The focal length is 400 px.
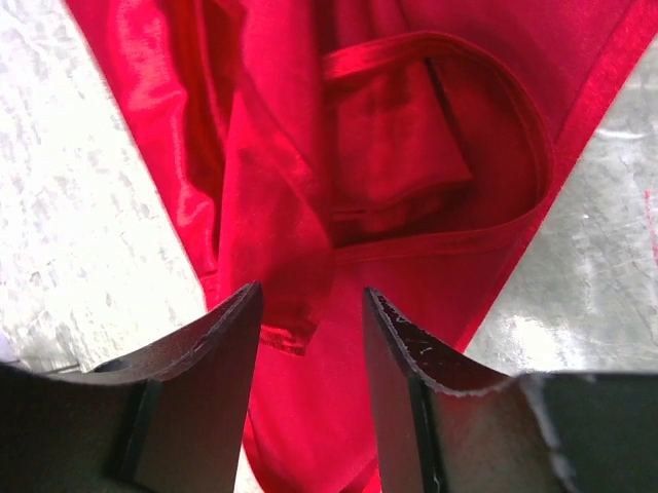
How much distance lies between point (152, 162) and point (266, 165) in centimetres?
9.3

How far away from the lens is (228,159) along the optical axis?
0.16 meters

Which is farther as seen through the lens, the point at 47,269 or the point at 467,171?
the point at 47,269

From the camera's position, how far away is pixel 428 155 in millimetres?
154

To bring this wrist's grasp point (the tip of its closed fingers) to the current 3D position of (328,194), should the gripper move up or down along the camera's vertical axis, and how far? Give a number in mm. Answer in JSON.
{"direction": "up", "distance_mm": 38}

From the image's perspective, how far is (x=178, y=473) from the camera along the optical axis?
0.242 ft

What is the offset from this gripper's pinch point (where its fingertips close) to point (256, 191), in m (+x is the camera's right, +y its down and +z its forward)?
(-0.022, -0.040, 0.006)

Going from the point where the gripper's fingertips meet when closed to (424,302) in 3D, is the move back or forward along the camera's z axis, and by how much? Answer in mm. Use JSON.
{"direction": "forward", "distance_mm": 26}

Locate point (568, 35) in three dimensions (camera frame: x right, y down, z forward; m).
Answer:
(0.079, -0.070, 0.131)

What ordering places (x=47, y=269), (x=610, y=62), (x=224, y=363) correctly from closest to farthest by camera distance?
(x=224, y=363) → (x=610, y=62) → (x=47, y=269)

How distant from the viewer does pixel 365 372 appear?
0.649 feet

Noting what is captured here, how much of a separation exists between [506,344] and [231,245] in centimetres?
12.0

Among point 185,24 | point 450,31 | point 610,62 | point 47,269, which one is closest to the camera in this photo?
point 610,62

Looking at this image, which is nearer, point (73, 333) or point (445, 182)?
point (445, 182)

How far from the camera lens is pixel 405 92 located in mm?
153

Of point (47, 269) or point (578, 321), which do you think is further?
point (47, 269)

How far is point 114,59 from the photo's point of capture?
0.20 metres

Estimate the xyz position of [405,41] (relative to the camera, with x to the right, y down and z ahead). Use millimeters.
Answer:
(28, -74, 142)

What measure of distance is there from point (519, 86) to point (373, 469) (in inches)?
7.57

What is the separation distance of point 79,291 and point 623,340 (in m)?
0.40

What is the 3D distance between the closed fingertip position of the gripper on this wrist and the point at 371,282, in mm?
43

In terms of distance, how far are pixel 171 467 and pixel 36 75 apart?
0.37m

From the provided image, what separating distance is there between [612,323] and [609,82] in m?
0.08

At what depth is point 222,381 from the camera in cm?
9.7

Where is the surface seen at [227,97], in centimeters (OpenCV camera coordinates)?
(-4.9, -7.5, 19.7)

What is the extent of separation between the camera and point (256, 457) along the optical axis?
0.22 m

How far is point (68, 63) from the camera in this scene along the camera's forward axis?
293 millimetres
